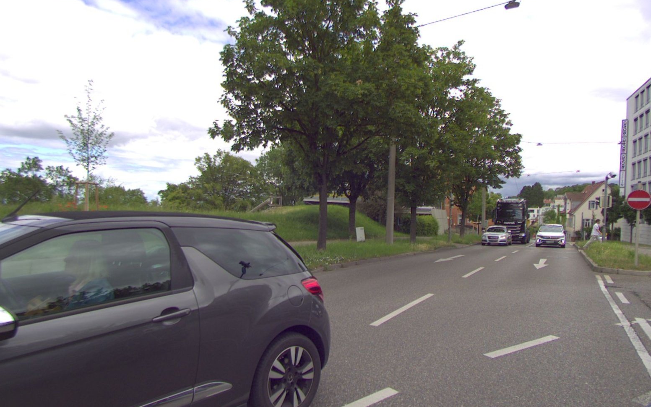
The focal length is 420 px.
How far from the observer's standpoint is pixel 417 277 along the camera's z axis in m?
10.5

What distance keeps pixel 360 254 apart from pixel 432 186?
9261 mm

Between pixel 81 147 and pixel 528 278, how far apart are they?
46.3 ft

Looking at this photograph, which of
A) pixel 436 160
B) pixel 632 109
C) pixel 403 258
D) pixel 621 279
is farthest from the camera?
pixel 632 109

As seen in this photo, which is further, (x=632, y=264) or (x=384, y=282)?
(x=632, y=264)

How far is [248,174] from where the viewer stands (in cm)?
7421

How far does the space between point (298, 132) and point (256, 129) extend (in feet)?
5.93

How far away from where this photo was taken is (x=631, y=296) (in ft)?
28.1

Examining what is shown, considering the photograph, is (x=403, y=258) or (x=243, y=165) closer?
(x=403, y=258)

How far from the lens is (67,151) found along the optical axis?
1361cm

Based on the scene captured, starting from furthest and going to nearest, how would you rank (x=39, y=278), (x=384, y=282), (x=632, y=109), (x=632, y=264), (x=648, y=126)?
(x=632, y=109) > (x=648, y=126) > (x=632, y=264) > (x=384, y=282) > (x=39, y=278)

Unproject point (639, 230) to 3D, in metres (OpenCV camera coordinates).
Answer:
(47.24, 4.03, 64.50)

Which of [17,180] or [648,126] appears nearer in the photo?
[648,126]

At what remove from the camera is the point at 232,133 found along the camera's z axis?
12151 mm

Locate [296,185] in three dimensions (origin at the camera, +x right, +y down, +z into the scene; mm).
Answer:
(-1751, -1030, 25115)

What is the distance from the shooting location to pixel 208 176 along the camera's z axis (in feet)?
247

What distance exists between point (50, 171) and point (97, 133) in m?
77.8

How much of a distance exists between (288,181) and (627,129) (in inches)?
2726

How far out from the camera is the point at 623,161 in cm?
7053

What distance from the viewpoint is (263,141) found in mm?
12153

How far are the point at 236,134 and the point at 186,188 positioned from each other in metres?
68.2

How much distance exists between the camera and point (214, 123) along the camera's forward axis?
1324 centimetres

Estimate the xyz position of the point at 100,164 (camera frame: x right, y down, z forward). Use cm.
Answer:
(-775, -129, 1410)
